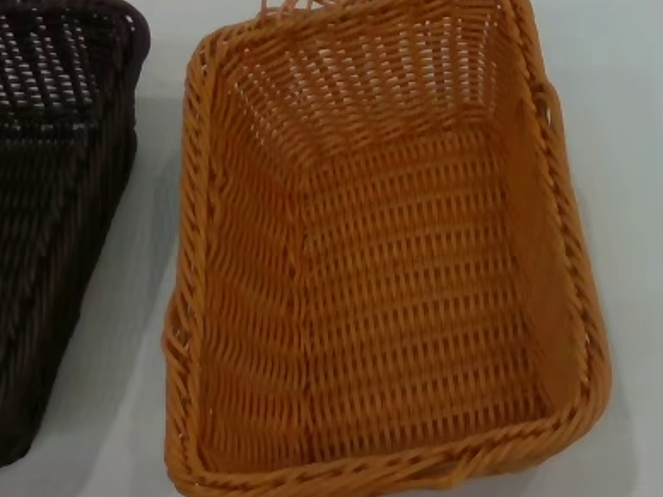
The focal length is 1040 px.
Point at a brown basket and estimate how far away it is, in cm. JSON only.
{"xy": [381, 251], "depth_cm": 56.9}
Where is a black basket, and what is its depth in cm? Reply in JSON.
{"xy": [21, 200], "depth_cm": 63.3}
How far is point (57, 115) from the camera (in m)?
0.66
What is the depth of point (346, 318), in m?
0.55
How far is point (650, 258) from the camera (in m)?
0.55
